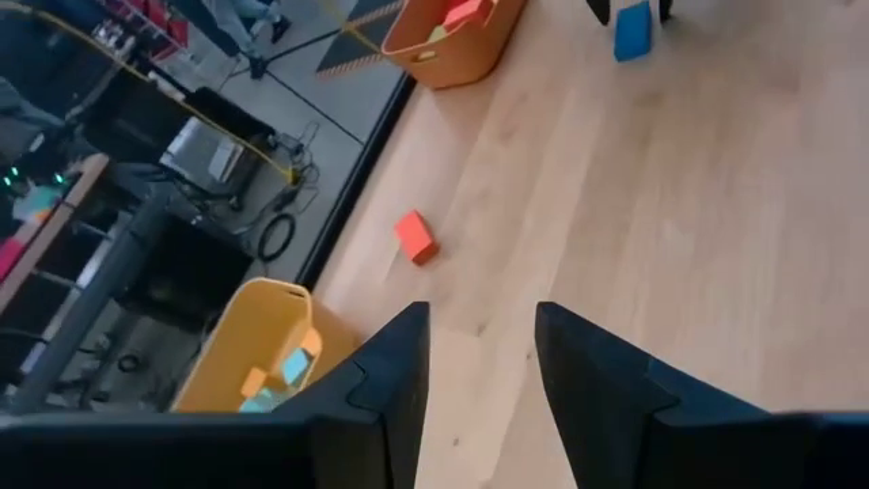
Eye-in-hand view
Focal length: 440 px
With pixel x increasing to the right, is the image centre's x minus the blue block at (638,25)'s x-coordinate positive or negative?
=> negative
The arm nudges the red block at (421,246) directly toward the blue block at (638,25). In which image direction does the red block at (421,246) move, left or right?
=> right
